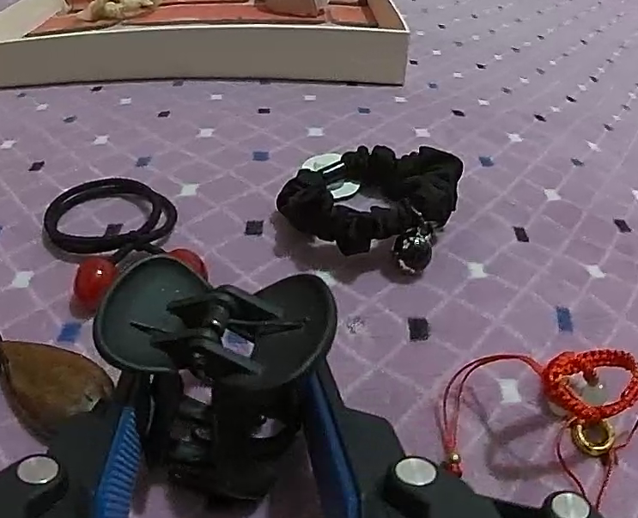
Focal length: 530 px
nearer item, point (527, 401) vs the tray at (169, 60): point (527, 401)
the purple bedspread at (607, 107) range from camera (centimetres): 32.6
the tray at (169, 60) / the purple bedspread at (607, 107) distance (centimetres): 30.1
lens-to-point (563, 448) distance (centimetres): 13.0
camera-to-point (507, 86) distance (centimetres): 33.7
depth to point (108, 481) (centimetres): 7.5
less depth (point (534, 491) vs point (184, 83)): point (534, 491)
camera range to point (452, 400) (centimetres): 14.1
